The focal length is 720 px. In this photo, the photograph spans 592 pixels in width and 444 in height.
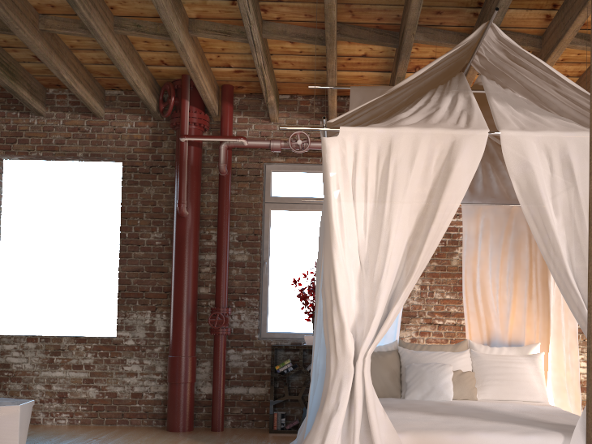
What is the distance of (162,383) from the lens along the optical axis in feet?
23.4

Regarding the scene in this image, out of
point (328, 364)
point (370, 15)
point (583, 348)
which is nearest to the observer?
point (328, 364)

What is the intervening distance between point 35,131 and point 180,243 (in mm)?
1955

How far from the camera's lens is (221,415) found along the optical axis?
6838 millimetres

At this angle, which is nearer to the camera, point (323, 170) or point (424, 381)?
point (323, 170)

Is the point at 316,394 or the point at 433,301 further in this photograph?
the point at 433,301

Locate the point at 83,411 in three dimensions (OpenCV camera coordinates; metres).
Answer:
(-2.10, 1.89, 7.16)

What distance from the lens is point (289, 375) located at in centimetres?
678

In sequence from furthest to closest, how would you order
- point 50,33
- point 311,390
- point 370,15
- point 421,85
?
point 50,33
point 370,15
point 311,390
point 421,85

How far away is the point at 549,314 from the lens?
579 cm

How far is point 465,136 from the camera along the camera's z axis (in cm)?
373

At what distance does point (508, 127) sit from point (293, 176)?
387 cm

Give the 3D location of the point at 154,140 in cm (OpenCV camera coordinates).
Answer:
(-142, -80, 750)

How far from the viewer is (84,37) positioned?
21.0 ft

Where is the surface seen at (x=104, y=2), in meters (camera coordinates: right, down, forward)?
(-1.44, -1.64, 5.74)

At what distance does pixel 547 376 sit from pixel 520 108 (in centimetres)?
255

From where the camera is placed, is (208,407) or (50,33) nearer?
(50,33)

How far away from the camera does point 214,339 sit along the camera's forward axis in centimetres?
695

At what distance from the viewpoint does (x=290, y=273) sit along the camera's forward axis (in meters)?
7.31

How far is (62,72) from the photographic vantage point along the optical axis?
21.3 feet

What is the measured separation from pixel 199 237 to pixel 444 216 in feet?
12.6

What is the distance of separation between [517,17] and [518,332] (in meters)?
2.49

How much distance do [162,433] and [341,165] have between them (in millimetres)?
3974
